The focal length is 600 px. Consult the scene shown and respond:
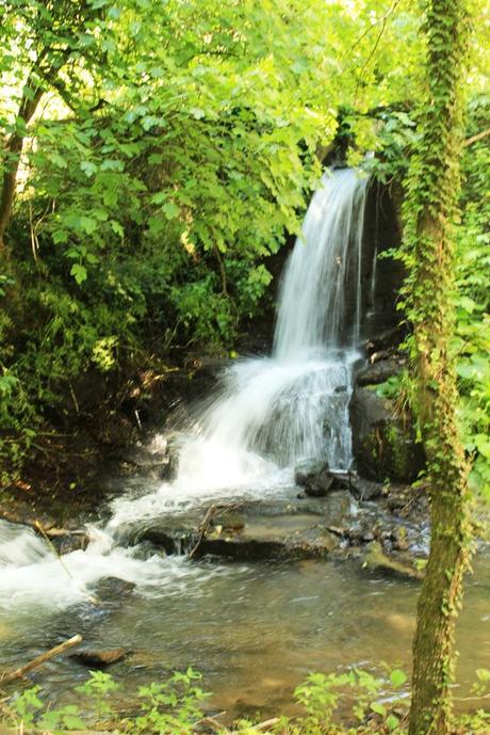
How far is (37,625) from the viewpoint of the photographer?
187 inches

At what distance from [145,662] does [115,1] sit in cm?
472

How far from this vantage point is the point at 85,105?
570cm

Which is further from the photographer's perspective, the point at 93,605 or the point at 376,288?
the point at 376,288

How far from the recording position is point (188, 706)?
10.3 feet

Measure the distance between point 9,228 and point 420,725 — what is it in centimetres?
751

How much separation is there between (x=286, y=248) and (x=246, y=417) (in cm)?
479

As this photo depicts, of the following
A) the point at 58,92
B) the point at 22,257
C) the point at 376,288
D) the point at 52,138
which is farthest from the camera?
the point at 376,288

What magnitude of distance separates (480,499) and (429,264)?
3.56 metres

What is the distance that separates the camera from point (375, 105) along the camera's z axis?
22.7 feet

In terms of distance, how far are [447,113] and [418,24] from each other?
2.90m

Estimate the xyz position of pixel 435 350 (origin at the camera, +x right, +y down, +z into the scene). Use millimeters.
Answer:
(763, -68, 2422)

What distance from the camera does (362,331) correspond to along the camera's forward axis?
11148 mm

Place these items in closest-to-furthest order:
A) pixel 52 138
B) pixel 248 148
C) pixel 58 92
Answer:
pixel 52 138
pixel 248 148
pixel 58 92

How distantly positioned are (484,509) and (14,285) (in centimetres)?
611

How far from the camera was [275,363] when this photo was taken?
1152 cm

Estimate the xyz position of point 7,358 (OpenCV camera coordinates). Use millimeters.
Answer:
(-3003, -108, 7648)

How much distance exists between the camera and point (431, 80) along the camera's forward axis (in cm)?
245

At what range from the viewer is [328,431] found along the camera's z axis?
8648 mm

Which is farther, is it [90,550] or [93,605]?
[90,550]

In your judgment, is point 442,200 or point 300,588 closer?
point 442,200

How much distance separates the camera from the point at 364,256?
11.5m

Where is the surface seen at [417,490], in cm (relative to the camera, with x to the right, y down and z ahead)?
(202, 144, 707)
